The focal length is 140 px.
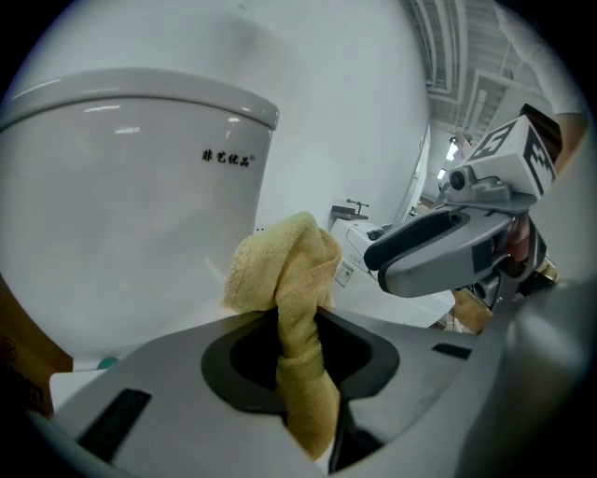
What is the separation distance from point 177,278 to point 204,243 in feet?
0.17

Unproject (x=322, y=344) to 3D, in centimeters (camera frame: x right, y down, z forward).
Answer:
(1.6, 7.1, 8.0)

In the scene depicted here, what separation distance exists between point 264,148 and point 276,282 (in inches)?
5.24

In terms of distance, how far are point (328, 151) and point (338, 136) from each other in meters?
0.08

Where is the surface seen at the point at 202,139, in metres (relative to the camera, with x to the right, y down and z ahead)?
(-0.077, -0.081, 0.088)

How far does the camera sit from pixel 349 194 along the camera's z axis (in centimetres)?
74.1

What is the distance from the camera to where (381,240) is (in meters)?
0.12

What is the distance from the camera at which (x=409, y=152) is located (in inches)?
48.40

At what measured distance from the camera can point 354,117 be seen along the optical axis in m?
0.47

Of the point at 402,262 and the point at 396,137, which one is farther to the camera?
the point at 396,137

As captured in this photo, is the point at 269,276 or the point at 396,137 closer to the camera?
the point at 269,276

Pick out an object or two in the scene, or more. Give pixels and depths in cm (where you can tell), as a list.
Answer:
- tank (120, 168)
- cloth (288, 271): 8.9 cm

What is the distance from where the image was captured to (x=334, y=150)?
503mm

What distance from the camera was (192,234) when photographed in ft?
0.39

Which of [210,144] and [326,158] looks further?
[326,158]

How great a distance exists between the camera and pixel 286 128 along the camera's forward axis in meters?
0.34

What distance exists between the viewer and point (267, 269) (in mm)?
76

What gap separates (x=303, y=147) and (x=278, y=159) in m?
0.10
